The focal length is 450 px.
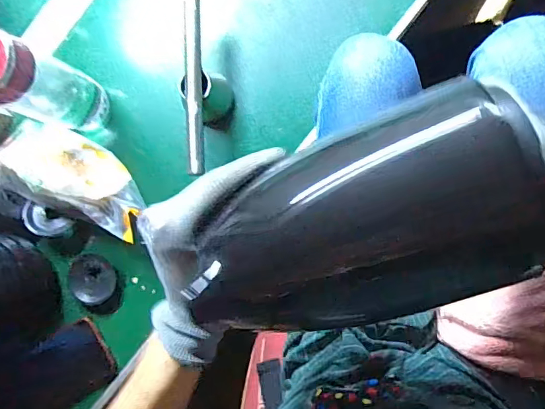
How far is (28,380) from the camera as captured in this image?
73.4 centimetres

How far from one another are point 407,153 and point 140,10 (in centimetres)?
68.9

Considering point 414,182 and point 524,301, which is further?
point 524,301

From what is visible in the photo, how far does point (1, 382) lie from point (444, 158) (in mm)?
699

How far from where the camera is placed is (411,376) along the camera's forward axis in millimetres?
424

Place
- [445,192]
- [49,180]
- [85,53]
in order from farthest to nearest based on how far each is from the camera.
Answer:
[85,53] → [49,180] → [445,192]

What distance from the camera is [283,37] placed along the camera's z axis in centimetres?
56.5

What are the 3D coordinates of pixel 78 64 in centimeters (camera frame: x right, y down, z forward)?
(-25.2, -18.5, 63.5)

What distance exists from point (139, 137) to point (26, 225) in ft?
0.568

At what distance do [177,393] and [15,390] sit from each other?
1.660 feet

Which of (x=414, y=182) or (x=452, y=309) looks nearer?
(x=414, y=182)

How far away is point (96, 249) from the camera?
0.596 m

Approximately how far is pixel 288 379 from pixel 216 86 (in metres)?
0.344

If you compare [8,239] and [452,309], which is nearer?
[452,309]

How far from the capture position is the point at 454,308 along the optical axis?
0.475 metres

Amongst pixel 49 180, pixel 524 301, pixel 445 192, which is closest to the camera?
pixel 445 192

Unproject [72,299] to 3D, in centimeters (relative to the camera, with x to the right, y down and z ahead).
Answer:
(-24.2, 11.8, 58.8)

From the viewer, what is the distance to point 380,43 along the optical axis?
1.399ft

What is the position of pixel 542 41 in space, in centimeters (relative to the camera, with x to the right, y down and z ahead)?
(23.6, -14.2, 37.4)

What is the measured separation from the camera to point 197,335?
0.318 m

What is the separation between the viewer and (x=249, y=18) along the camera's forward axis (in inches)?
22.47

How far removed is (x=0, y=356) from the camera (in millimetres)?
678

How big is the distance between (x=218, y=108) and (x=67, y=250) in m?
0.261
